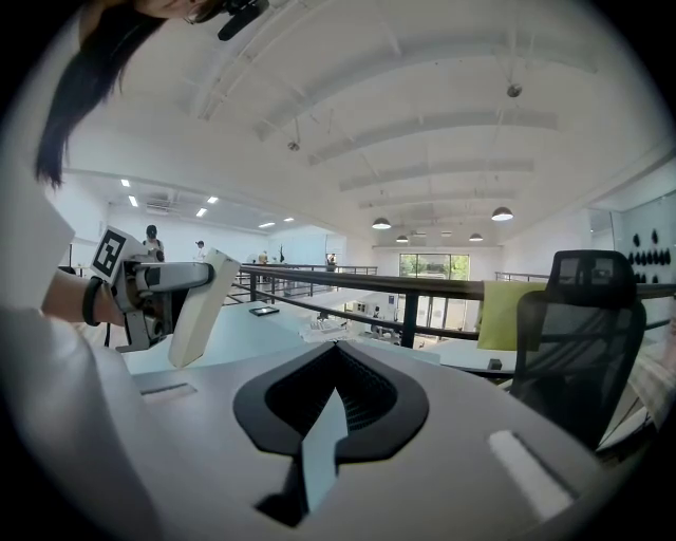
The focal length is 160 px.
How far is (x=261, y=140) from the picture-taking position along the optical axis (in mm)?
2665

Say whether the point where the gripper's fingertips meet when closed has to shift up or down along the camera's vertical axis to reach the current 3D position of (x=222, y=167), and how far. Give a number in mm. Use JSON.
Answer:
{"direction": "up", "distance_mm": 2116}

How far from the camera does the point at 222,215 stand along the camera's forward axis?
4.637m

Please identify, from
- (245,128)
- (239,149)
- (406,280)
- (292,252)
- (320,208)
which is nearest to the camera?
(406,280)

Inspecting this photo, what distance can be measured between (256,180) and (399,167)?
3.553 m

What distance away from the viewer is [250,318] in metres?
0.781

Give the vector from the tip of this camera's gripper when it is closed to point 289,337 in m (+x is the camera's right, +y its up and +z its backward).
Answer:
(-0.202, -0.261, -0.515)

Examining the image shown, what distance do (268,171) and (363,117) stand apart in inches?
95.07

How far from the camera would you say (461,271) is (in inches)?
198.16

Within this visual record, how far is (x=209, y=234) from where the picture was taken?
466.5cm

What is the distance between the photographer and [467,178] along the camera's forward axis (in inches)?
122.36

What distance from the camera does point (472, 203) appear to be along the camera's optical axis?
12.948ft

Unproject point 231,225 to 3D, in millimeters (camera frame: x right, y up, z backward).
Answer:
(-3890, 1357, -5059)

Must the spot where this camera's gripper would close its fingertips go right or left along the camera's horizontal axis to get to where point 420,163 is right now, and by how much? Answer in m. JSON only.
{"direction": "right", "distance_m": 1.984}

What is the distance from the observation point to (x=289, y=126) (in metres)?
2.282

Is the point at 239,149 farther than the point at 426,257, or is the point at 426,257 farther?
the point at 426,257

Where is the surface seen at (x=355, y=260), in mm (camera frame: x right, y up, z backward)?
(564, 97, -5626)

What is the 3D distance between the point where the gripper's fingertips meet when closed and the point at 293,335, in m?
0.628

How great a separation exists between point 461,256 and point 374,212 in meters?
3.629

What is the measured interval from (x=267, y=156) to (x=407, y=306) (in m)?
4.095

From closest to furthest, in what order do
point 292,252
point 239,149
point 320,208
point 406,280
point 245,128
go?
point 406,280 → point 245,128 → point 239,149 → point 320,208 → point 292,252

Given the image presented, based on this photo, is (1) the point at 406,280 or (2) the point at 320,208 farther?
(2) the point at 320,208

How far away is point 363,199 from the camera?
16.958 feet

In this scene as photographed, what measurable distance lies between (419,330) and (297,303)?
2.568ft

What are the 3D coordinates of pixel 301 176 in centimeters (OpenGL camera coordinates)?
(-101.9, 231.5, -392.9)

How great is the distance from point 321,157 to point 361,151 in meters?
0.947

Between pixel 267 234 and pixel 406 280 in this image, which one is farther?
pixel 267 234
